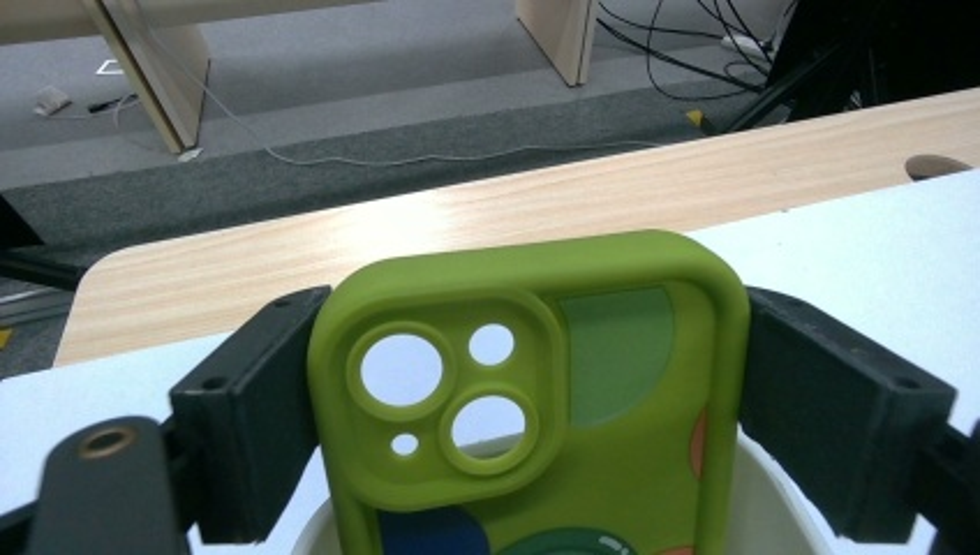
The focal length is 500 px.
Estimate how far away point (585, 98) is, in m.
1.591
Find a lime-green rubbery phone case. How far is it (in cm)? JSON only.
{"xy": [599, 375], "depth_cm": 8.7}
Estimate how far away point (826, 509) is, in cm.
7.3
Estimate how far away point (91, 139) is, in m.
1.470
